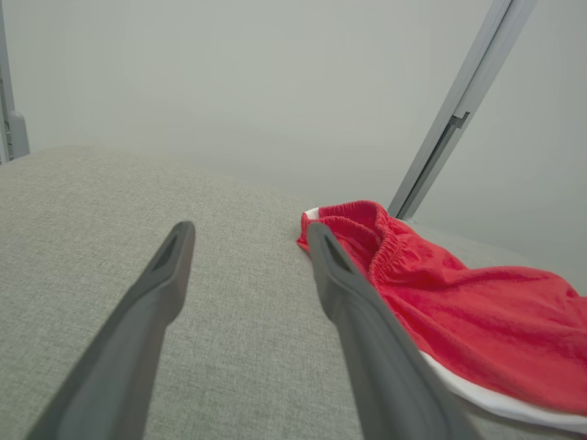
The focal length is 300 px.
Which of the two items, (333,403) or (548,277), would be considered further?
(548,277)

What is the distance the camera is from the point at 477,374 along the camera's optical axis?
210 millimetres

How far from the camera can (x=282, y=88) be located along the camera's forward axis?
634 millimetres

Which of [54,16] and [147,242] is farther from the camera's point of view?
[54,16]

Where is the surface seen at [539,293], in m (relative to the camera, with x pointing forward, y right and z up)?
(0.261, 0.200, -0.060)

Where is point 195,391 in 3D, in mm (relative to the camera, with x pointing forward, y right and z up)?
(166, -55, -98)

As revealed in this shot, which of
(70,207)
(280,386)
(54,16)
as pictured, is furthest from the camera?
(54,16)

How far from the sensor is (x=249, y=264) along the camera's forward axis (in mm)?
264

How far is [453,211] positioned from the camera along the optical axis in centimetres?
75.9

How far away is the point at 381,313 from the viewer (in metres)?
0.074

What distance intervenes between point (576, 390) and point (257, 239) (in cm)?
25.7

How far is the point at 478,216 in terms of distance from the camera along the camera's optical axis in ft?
2.495

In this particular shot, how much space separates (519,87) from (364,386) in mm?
755

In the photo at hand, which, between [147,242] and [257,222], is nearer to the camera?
[147,242]

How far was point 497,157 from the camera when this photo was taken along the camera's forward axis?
0.687 m

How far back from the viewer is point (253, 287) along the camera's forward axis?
24.2 centimetres

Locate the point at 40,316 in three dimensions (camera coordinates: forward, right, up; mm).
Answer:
(171, -160, -62)

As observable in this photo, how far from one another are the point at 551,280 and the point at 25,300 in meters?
0.405

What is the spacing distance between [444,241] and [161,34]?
658 mm

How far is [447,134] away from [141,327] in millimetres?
752

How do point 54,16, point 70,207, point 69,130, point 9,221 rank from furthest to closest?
1. point 69,130
2. point 54,16
3. point 70,207
4. point 9,221

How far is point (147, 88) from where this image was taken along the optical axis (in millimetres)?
644

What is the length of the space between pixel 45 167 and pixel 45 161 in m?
0.021
